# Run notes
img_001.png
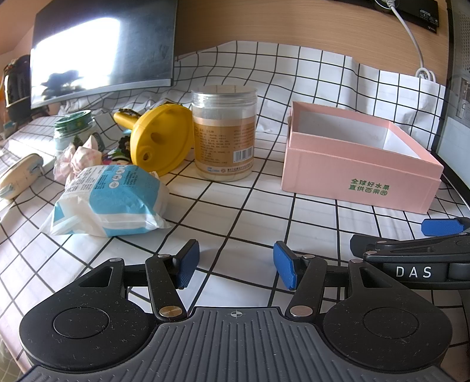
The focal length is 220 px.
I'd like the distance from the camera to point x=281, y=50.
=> ~15.4 inches
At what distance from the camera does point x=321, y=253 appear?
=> ~6.6 inches
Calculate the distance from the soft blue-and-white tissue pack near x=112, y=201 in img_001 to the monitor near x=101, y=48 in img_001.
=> ~18.9 inches
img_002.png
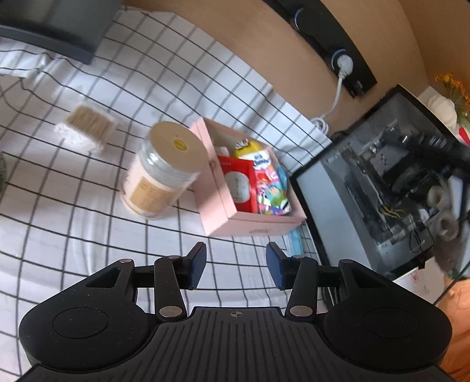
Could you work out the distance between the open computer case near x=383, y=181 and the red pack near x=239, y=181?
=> ~12.5 inches
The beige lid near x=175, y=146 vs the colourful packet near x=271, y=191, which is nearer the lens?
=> the beige lid
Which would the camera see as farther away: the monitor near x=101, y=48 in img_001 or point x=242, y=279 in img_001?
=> the monitor near x=101, y=48 in img_001
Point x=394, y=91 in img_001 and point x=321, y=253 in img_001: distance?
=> ~15.5 inches
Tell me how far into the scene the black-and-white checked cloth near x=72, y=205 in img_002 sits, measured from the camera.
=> ~7.0 inches
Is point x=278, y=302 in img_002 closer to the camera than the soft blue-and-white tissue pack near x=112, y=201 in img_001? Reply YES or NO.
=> NO
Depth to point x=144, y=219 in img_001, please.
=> ~6.0 inches
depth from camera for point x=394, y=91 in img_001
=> ~12.8 inches
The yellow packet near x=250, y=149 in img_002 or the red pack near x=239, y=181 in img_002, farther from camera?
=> the yellow packet
